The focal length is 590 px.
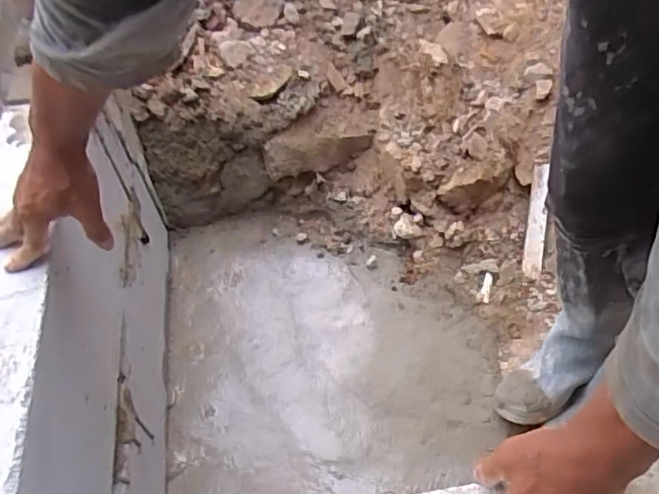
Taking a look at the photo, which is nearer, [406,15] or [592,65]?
[592,65]

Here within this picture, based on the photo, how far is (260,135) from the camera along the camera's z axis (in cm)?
109.3

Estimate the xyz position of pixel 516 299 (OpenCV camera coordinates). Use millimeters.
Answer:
(331, 96, 1035)

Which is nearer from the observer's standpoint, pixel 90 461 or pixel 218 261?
pixel 90 461

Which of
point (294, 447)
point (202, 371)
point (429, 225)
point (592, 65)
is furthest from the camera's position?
point (429, 225)

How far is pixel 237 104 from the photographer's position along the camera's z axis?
42.05 inches

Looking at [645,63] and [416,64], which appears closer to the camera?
[645,63]

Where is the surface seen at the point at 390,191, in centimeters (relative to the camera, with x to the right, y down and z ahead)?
(11.5, -9.8, 112.4)

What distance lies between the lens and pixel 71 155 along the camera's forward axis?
56.8 cm

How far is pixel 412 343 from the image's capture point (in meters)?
0.993

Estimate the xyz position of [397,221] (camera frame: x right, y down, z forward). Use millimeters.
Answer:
(127, -42, 1105)

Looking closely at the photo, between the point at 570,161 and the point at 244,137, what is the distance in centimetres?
63.0

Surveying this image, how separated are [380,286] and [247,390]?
0.988ft

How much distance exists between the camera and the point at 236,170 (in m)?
1.131

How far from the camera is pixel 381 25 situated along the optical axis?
109.9 cm

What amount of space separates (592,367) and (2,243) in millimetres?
799

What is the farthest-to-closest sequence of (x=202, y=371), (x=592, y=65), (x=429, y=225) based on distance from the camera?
(x=429, y=225) > (x=202, y=371) > (x=592, y=65)

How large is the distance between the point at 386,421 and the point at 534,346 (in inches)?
11.78

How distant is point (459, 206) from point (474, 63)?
249mm

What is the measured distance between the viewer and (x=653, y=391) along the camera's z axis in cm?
32.4

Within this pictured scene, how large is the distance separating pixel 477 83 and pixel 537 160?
0.169 m

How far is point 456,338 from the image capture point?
3.283 feet

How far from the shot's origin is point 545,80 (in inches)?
41.13
